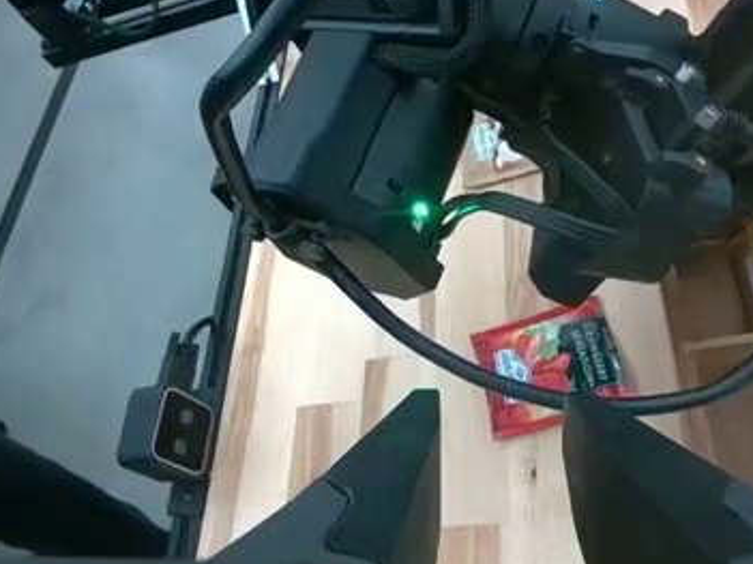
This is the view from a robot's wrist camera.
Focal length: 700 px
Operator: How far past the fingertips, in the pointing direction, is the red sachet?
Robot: 0.252 m
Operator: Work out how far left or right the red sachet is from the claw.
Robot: right 0.052 m
